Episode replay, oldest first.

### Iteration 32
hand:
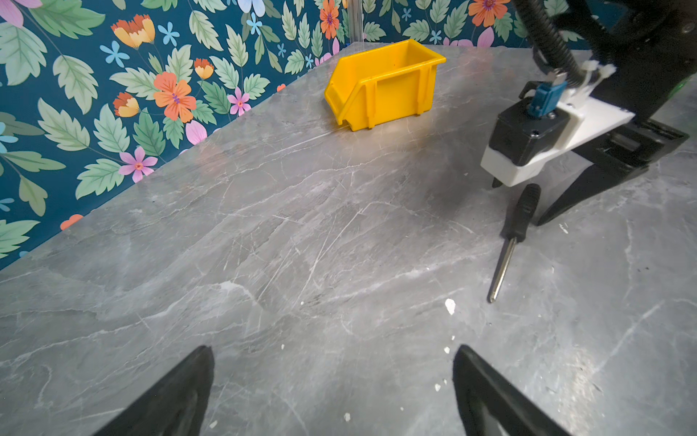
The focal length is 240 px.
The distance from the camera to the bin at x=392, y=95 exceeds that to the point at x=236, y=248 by 9.9cm.
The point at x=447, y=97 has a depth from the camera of 47.8cm.

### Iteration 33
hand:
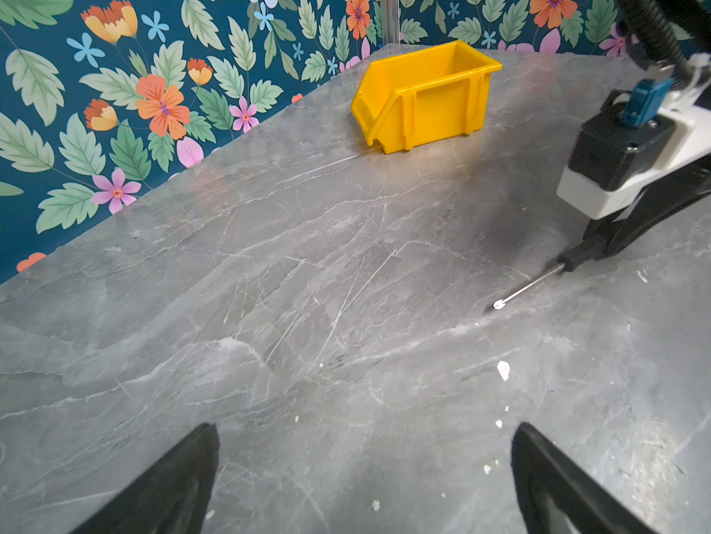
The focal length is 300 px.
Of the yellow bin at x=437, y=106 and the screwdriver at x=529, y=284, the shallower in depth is the screwdriver.
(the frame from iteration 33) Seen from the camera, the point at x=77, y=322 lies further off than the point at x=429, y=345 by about 8.6cm.
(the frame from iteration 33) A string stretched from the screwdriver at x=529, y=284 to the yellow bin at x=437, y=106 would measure 25.8cm.
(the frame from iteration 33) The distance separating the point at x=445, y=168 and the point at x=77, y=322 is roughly 44.6cm.
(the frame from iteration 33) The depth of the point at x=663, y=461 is 16.2cm.
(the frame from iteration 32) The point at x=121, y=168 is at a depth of 43.5cm.
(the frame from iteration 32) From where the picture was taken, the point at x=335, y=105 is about 44.2cm away.
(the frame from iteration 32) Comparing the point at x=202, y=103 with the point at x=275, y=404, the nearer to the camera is the point at x=275, y=404.
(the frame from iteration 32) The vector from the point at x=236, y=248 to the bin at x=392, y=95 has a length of 32.8cm.
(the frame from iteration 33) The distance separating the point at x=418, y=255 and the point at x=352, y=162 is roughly 20.5cm.
